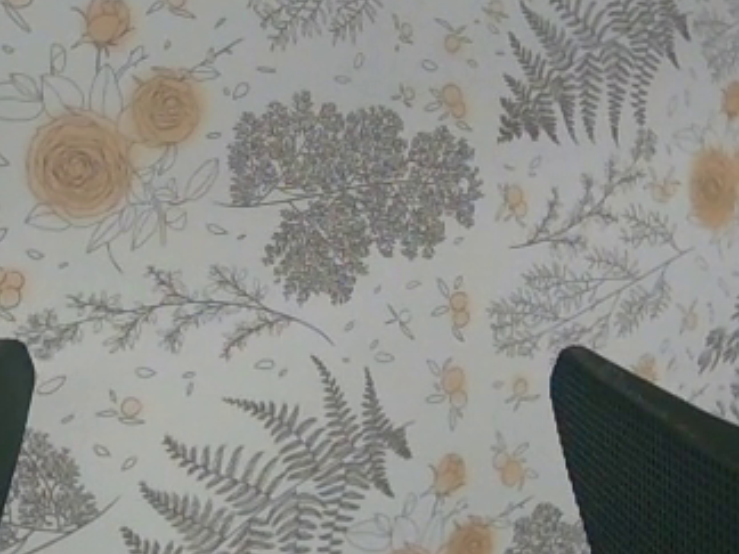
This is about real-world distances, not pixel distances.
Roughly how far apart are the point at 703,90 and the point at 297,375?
0.301 meters

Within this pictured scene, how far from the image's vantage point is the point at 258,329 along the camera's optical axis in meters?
0.365

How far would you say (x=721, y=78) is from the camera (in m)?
0.529

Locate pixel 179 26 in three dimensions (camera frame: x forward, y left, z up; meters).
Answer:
(0.341, 0.074, 0.098)

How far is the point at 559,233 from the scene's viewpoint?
0.459m

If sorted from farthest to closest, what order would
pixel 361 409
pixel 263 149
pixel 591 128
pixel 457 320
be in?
pixel 591 128 > pixel 457 320 > pixel 361 409 > pixel 263 149

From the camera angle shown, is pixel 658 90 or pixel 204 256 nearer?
pixel 204 256

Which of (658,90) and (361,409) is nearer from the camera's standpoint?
(361,409)

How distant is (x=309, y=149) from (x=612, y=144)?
184 mm

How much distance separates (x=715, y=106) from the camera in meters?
0.526

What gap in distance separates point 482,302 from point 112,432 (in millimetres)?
186

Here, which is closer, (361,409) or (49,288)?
(49,288)

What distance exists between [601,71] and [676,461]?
398 mm

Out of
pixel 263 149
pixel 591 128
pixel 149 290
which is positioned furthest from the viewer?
pixel 591 128

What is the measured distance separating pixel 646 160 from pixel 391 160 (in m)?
0.169

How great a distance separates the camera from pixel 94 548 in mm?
329

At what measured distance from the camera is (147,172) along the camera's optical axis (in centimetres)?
33.5

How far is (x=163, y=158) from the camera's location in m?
0.339

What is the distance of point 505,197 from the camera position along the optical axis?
1.435 ft

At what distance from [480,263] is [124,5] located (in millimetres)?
201

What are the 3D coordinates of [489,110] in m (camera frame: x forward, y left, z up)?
(0.430, -0.056, 0.079)

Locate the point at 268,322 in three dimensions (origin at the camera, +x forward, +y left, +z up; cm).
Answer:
(36.7, 4.2, -1.9)

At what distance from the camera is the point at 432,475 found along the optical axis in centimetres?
41.8
